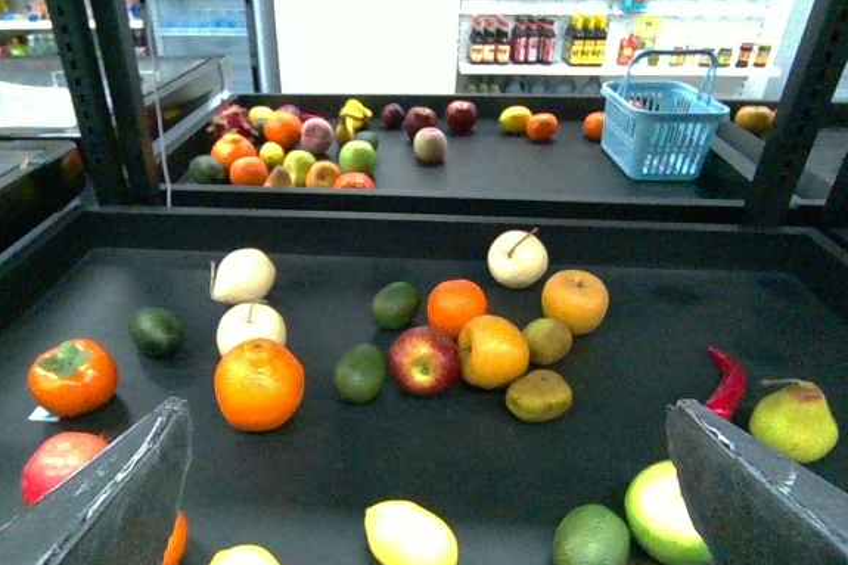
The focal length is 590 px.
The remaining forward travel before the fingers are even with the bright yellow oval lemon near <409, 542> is 24.3 cm.
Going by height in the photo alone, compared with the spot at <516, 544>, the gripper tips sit higher.
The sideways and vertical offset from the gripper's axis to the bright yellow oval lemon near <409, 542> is 1.9 cm right and 36.1 cm down.
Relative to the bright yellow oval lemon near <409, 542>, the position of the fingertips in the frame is higher.
